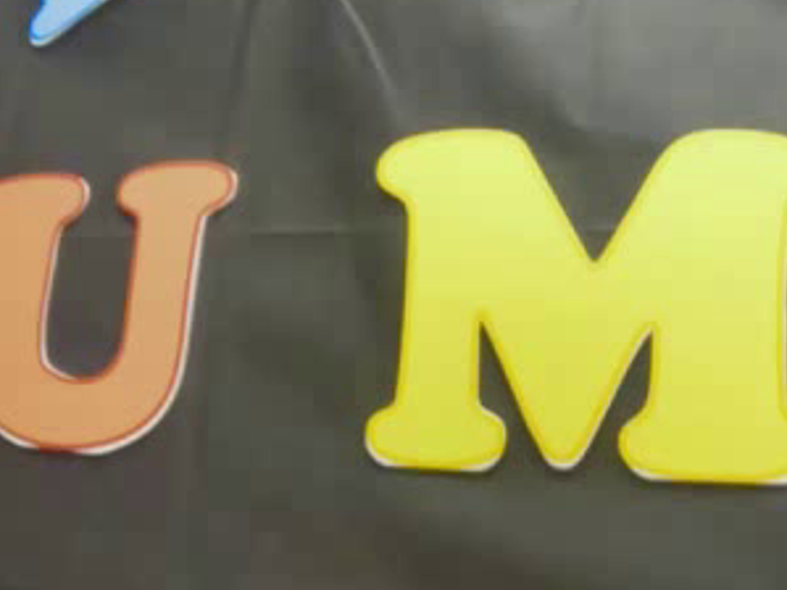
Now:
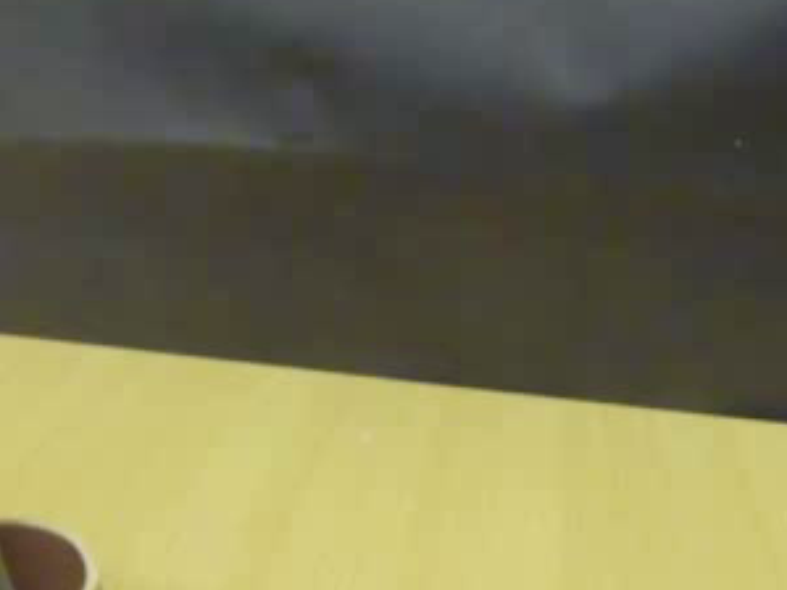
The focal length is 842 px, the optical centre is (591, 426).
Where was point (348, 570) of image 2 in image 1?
out of view
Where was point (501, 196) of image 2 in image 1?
out of view
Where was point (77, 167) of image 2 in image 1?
out of view
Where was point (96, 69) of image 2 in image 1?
[365, 586]
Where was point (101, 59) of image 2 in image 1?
[369, 577]
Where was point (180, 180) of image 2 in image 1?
out of view
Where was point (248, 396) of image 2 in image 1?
out of view
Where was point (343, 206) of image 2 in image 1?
out of view
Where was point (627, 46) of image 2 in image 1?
out of view
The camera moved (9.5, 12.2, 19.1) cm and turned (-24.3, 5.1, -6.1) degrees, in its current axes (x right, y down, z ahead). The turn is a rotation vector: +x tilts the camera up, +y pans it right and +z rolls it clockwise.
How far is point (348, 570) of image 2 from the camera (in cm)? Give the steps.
In image 1: out of view, so can't triangulate
Depth by eye ≈ 41.6 cm
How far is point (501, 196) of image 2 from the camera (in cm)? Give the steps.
In image 1: out of view, so can't triangulate
Depth by eye ≈ 52.5 cm
